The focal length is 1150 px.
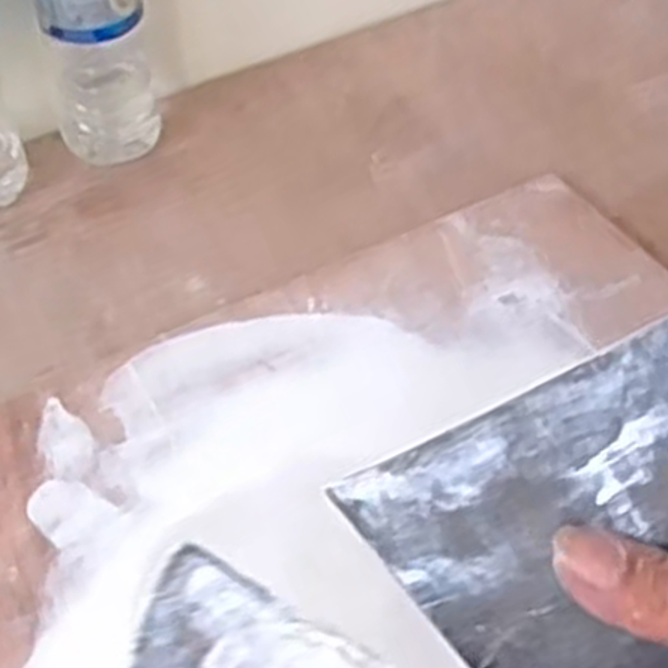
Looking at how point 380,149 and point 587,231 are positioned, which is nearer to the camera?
point 587,231

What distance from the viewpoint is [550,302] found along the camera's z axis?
0.729m

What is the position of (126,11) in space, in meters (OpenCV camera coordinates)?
(-0.145, -0.226, 0.785)

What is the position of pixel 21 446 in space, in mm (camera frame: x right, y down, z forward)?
(-183, 66, 664)

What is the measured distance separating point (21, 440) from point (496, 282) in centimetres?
31.2

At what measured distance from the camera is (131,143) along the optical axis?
875mm

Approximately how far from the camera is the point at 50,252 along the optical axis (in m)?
0.799

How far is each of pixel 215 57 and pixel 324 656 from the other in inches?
27.10

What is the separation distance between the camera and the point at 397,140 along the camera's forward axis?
88.0 centimetres

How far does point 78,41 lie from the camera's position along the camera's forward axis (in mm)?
788

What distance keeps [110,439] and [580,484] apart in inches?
15.38

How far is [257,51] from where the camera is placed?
0.944 meters

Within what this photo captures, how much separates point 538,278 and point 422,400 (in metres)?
0.123

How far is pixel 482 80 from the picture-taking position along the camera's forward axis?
922 mm

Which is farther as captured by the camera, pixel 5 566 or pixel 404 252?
pixel 404 252

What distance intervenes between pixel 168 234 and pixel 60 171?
119mm

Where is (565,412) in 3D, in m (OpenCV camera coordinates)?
(0.064, 0.022, 0.328)

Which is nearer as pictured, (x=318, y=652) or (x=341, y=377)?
(x=318, y=652)

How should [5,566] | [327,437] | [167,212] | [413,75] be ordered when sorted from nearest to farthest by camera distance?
[5,566] → [327,437] → [167,212] → [413,75]

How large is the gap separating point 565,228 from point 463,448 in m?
0.469

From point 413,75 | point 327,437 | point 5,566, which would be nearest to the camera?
point 5,566

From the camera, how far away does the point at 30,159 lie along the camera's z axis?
2.863ft

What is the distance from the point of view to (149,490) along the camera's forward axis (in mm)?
639
